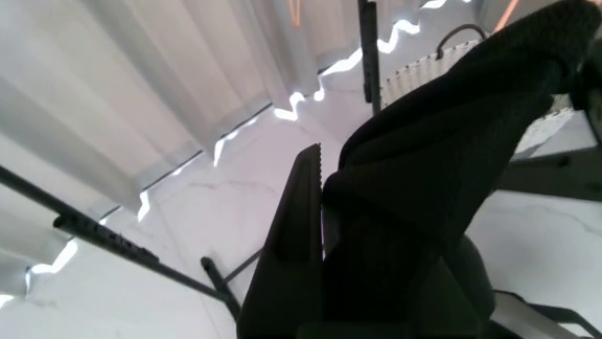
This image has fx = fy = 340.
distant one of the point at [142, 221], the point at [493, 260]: point at [142, 221]
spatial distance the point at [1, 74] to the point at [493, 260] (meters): 1.55
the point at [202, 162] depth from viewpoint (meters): 1.53
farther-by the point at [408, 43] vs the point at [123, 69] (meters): 0.54
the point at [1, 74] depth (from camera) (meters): 0.93
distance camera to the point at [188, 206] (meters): 1.42
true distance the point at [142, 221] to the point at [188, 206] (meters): 0.21
